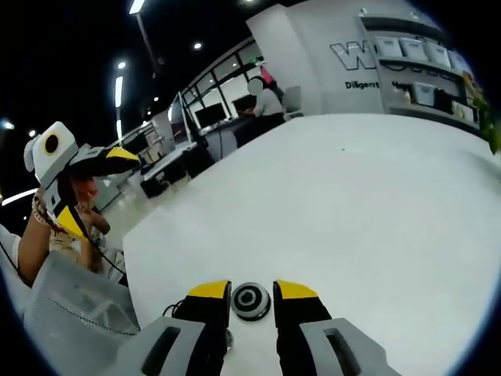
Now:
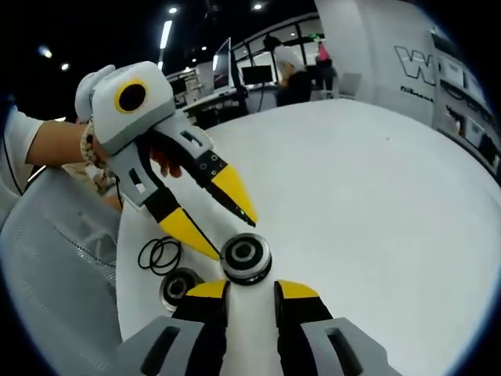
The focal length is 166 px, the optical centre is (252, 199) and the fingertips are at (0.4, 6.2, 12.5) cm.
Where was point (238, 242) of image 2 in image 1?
[241, 291]
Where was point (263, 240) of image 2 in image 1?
[260, 286]
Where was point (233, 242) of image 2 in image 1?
[238, 292]
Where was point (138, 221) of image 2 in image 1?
[144, 289]
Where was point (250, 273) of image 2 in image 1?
[254, 313]
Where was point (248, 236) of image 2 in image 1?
[248, 285]
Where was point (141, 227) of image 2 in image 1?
[149, 295]
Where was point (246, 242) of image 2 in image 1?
[247, 290]
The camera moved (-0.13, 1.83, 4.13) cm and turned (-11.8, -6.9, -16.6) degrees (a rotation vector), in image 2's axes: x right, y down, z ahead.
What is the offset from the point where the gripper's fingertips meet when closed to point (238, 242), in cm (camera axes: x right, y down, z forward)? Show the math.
Same point in image 1: (241, 291)
Lens distortion: too large to triangulate
Depth ≈ 13.6 cm
Right of the camera = (x - centre x) × depth / focal length = (238 - 252) × 13.6 / 166 = -1.1 cm
Down from the camera = (y - centre y) × depth / focal length = (242 - 199) × 13.6 / 166 = 3.5 cm
Offset = (right, down, depth) - fingertips = (-1.1, 3.5, 13.6) - (0.4, 6.2, 12.5) = (-1.5, -2.7, 1.1) cm
Is that point where the fingertips would close? no
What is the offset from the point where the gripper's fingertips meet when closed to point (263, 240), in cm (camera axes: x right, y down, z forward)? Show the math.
Same point in image 1: (260, 286)
Lens distortion: small
Without the rotation = (260, 286) rotated by (11.8, 6.9, 16.6) degrees = (260, 248)
Parallax in y = 248 - 240 = 8 px, too small to triangulate
Depth ≈ 13.3 cm
Right of the camera = (x - centre x) × depth / focal length = (263 - 252) × 13.3 / 166 = 0.9 cm
Down from the camera = (y - centre y) × depth / focal length = (240 - 199) × 13.3 / 166 = 3.3 cm
Offset = (right, down, depth) - fingertips = (0.9, 3.3, 13.3) - (0.4, 6.2, 12.5) = (0.5, -2.9, 0.8) cm
Is that point where the fingertips would close? no
